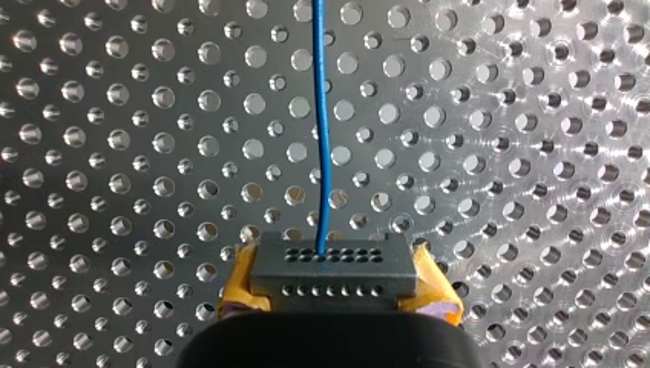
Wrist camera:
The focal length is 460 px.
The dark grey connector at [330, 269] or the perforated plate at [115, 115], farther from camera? The perforated plate
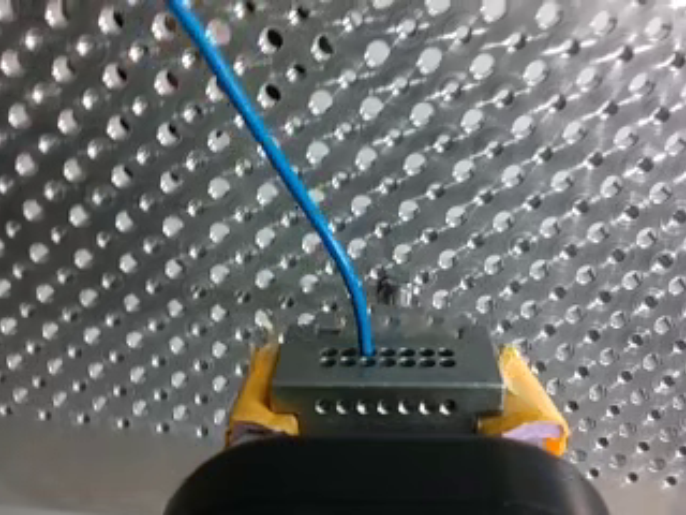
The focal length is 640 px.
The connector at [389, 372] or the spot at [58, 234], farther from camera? The spot at [58, 234]
